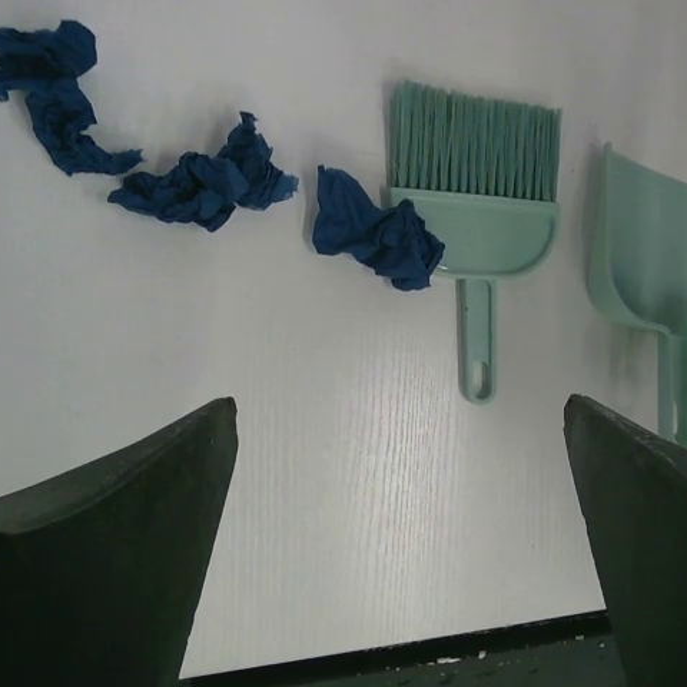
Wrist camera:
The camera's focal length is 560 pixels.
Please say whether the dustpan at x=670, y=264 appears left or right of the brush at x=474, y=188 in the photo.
right
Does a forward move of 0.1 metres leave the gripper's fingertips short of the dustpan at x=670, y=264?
yes
